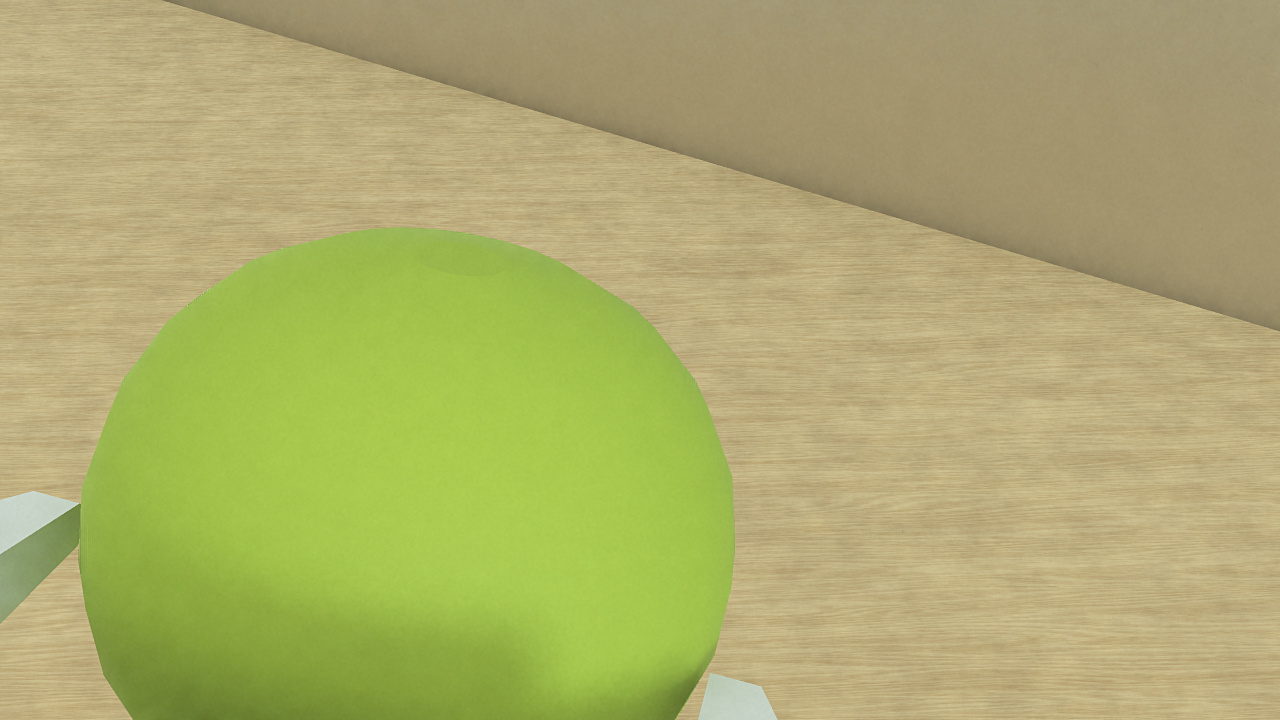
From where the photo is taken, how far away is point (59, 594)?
5.627 feet

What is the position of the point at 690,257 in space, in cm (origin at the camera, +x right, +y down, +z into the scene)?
(8.2, -16.7, 236.8)

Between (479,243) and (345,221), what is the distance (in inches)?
91.85

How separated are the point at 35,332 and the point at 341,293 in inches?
86.14

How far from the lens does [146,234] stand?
2.407 meters

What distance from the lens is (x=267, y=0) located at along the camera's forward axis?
3.073 m

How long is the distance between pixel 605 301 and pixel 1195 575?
175.2 centimetres

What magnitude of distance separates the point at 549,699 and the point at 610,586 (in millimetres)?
13

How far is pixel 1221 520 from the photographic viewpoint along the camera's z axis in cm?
185.0

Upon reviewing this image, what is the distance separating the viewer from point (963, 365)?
2.126 meters

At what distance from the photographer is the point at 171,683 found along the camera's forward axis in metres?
0.152

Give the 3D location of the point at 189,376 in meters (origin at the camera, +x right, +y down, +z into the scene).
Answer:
(-0.048, 0.002, 0.156)

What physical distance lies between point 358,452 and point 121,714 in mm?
1562

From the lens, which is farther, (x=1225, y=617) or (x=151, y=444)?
(x=1225, y=617)

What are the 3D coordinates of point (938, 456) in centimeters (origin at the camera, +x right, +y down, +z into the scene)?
(40.1, 13.0, 195.0)

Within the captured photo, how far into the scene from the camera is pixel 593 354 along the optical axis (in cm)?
16.2

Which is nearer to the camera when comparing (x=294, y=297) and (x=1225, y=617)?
(x=294, y=297)

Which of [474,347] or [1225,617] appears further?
[1225,617]

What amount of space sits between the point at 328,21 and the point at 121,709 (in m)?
1.794

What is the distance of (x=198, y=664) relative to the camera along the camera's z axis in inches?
5.85

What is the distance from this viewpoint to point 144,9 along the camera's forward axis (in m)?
3.214
